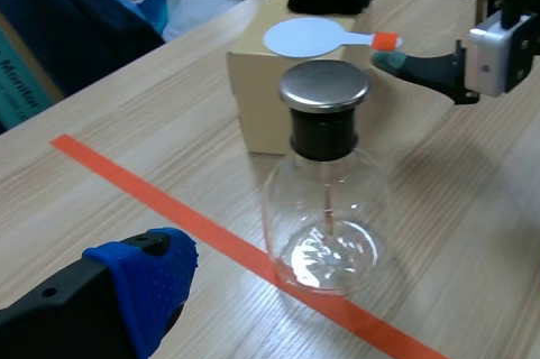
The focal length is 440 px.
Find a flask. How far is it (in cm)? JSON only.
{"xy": [327, 191], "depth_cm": 26.9}
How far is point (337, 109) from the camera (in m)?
0.22
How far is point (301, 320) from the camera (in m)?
0.31
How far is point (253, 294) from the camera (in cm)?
32.5
